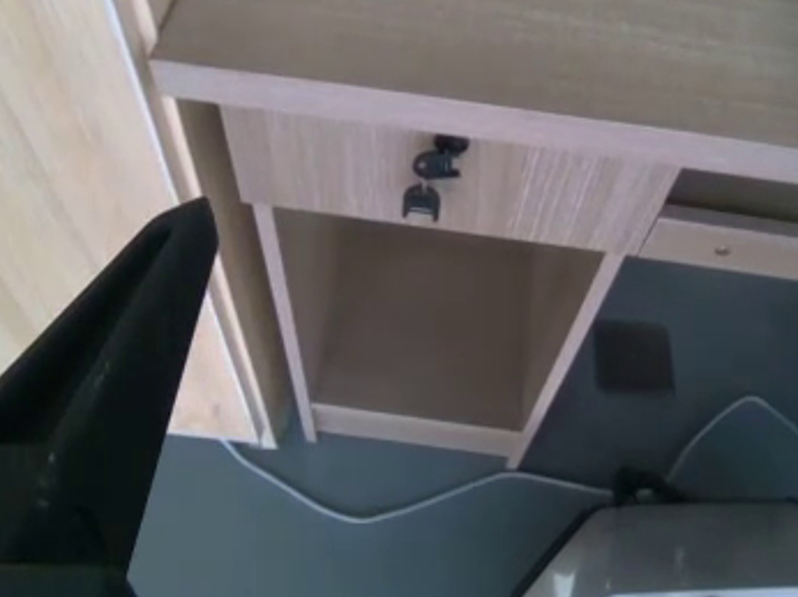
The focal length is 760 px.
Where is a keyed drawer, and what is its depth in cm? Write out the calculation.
Location: (326, 167)
Opposite edges: (232, 153), (655, 210)
Apparent span = √((655 − 232)² + (210 − 153)²) = 427 px
Actual span ≈ 28.7 cm
Depth = focal length × actual span ÷ apparent span = 760 × 28.7 ÷ 427 = 51.1 cm
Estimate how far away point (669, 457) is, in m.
1.04
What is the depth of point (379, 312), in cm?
101.1
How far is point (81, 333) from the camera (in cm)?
9.9
